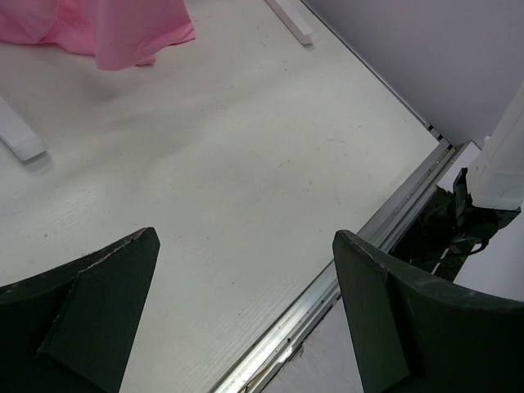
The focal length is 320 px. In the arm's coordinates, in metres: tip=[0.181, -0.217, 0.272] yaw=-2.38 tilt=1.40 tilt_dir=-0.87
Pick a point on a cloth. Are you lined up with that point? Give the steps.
Cloth: pixel (123, 32)
Going straight down, the gripper lands at: (172, 316)
Gap right in the picture ≈ -0.108 m
Gap up in the picture ≈ 0.278 m
Picture right, in the arm's axes = (cos(yaw), sin(yaw)) = (cos(-2.38), sin(-2.38)) = (-0.724, -0.690)
Picture up, in the arm's axes = (-sin(yaw), cos(yaw)) = (0.690, -0.724)
Move = gap right × picture right + gap up × picture up = -0.108 × (-0.724, -0.690) + 0.278 × (0.690, -0.724) = (0.270, -0.127) m
Goal = tip + move = (0.181, -0.217) + (0.270, -0.127) = (0.451, -0.344) m
Length of the move = √(0.270² + (-0.127)²) = 0.298 m
Lined up (within 0.02 m)? 0.298 ≥ 0.02, so no
